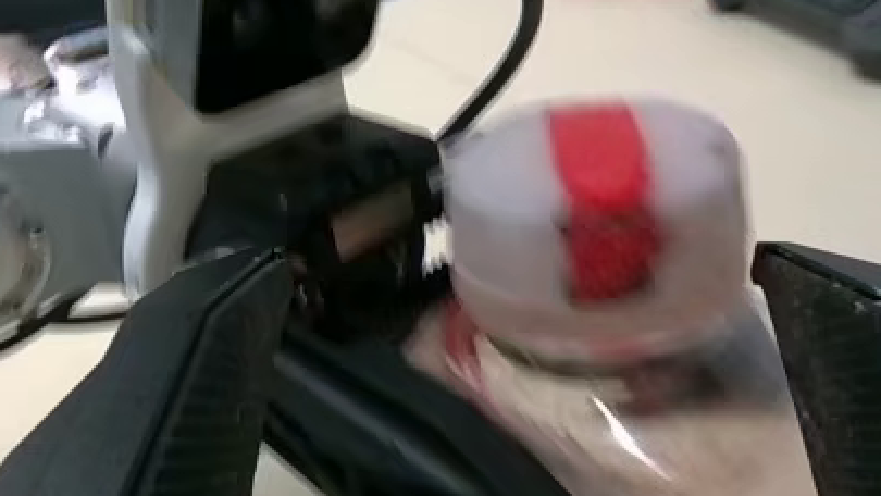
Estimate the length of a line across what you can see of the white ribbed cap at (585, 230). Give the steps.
Real size ~ 3.6 cm
Opposite edges: (454, 235), (745, 225)
Size in the image = sqrt((745 - 454)**2 + (235 - 225)**2) = 291 px
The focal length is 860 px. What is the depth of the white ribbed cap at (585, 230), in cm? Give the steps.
Distance from the camera = focal length * real size / size in the image = 860 * 3.6 / 291 = 10.6 cm
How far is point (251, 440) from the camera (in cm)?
8.3
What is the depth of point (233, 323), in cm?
8.0
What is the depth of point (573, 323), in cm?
10.0
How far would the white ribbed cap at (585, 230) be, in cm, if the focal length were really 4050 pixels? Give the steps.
Distance from the camera = focal length * real size / size in the image = 4050 * 3.6 / 291 = 50.1 cm
